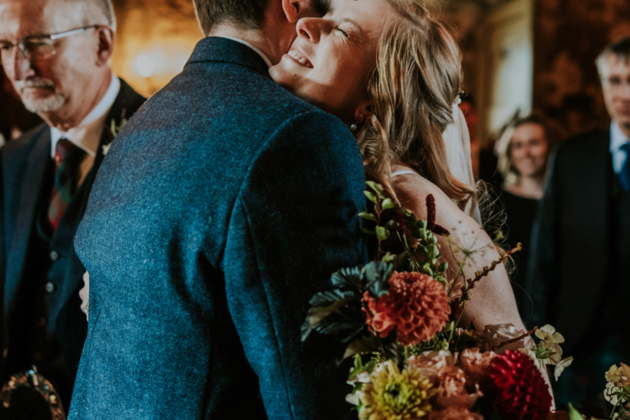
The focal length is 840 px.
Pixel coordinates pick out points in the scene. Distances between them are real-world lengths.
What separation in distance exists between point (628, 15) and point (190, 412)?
6857mm

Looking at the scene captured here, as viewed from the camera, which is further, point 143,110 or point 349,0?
point 349,0

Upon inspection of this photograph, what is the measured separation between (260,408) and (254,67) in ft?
1.74

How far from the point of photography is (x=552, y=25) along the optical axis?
24.5ft

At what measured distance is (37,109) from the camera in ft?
7.72

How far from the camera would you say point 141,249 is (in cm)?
120

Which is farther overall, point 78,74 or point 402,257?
point 78,74

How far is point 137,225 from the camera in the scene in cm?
121

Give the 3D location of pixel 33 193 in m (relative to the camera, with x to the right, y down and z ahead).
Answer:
(-0.76, -0.04, 2.34)

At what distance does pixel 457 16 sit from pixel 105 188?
8.16 meters

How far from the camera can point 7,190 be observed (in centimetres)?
243

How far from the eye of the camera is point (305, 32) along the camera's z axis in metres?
1.46

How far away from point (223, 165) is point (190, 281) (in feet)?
0.56

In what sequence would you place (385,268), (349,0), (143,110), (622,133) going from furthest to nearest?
(622,133), (349,0), (143,110), (385,268)

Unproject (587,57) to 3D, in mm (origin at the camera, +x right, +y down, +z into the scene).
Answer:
(2440, -1371, 7329)

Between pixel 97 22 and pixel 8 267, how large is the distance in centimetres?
74

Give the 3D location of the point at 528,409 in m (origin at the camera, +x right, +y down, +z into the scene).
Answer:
(0.28, 0.26, 1.08)

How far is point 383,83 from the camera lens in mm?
1571

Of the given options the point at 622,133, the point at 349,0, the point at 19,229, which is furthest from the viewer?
the point at 622,133

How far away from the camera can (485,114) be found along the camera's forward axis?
9.11 m

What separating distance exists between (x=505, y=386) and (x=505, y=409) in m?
0.03

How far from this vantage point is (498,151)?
4.88 meters

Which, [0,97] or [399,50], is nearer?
[399,50]
